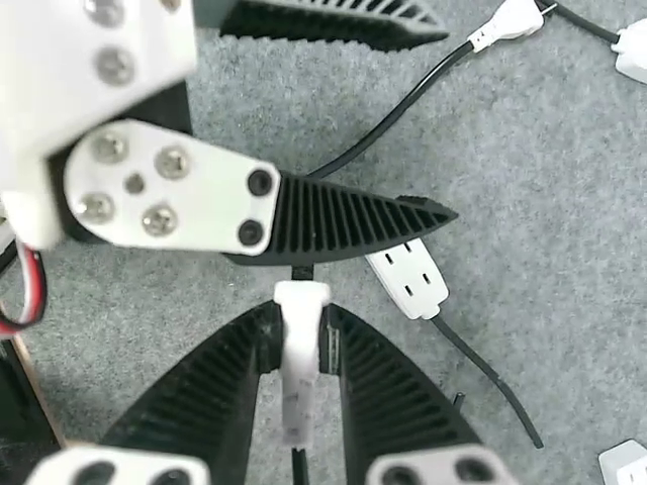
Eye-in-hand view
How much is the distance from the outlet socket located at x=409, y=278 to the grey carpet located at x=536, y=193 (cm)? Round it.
About 10cm

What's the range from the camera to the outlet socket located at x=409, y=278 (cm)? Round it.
About 25cm

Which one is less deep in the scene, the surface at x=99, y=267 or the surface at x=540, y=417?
The surface at x=99, y=267

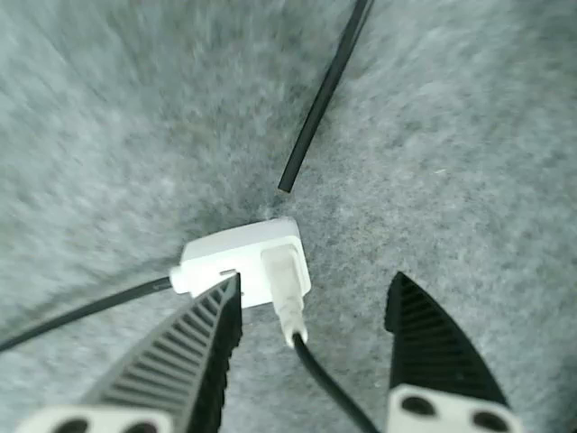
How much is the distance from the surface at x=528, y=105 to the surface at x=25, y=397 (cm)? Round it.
About 29cm

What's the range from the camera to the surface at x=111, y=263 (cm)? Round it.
About 19cm

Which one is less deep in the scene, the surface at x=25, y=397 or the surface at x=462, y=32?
The surface at x=462, y=32

